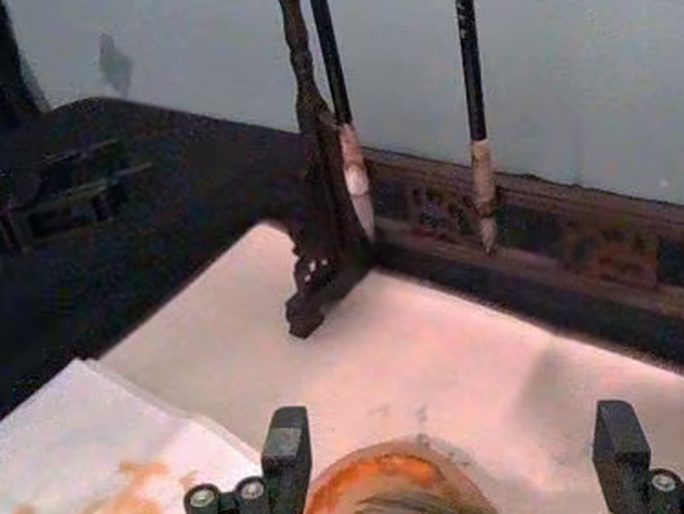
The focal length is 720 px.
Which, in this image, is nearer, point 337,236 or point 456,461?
point 456,461

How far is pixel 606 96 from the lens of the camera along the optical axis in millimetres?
474

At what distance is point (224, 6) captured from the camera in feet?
2.196

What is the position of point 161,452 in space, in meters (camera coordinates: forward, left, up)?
(0.398, 0.093, -0.102)

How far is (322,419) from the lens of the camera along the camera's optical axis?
404 mm

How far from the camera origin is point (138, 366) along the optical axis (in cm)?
47.3

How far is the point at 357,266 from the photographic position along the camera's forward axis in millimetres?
484

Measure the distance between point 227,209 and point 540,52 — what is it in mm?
281

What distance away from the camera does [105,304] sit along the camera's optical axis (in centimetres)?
53.8

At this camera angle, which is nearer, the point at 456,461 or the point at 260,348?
the point at 456,461

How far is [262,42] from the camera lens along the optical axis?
665mm

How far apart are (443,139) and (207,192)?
0.209 metres

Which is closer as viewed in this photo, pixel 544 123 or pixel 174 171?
pixel 544 123

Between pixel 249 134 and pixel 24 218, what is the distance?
0.366 meters

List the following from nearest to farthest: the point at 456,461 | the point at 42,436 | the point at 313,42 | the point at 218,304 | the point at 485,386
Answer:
the point at 456,461, the point at 485,386, the point at 42,436, the point at 218,304, the point at 313,42

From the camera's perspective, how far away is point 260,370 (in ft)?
1.463

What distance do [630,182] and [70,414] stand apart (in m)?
0.399

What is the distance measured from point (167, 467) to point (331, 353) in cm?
11.1

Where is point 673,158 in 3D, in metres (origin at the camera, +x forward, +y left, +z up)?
(0.471, -0.228, 0.067)

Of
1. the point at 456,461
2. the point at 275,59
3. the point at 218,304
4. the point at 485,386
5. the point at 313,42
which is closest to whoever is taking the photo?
the point at 456,461

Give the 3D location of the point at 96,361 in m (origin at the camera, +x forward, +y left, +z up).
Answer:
(0.486, 0.156, -0.066)

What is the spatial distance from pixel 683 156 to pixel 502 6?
16.3 cm

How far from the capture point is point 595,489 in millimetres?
329
